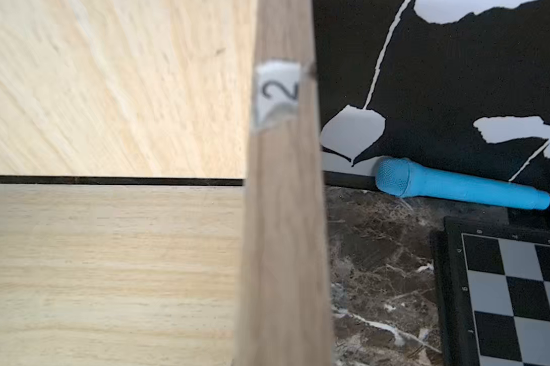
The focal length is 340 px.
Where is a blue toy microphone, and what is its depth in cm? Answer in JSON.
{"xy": [405, 178], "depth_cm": 43.3}
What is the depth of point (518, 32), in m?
0.29
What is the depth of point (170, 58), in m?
0.10
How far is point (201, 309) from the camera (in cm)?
15.8
